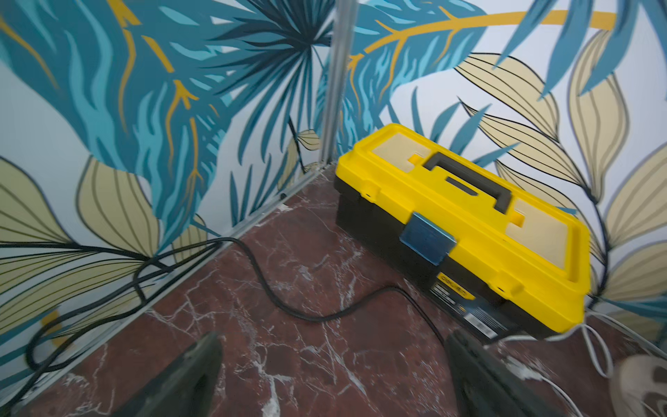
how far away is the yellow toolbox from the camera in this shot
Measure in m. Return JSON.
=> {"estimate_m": 0.294}
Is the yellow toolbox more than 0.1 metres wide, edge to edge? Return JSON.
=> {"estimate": true}
